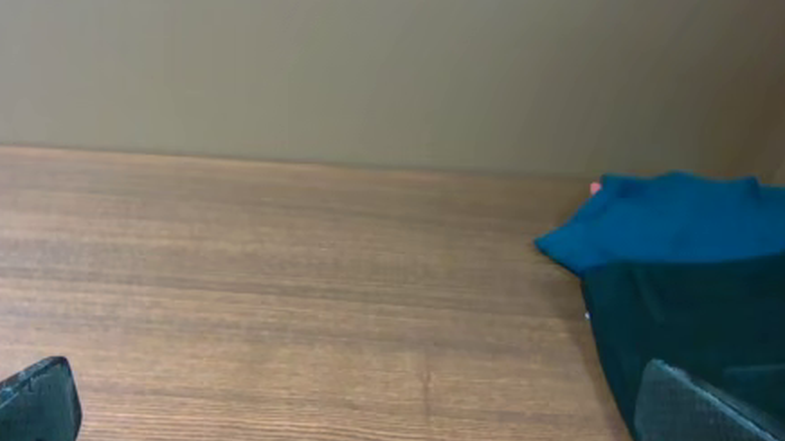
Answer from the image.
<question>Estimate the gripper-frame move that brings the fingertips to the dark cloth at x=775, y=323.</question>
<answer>0.268 m to the right, 0.180 m down and 0.241 m forward.</answer>
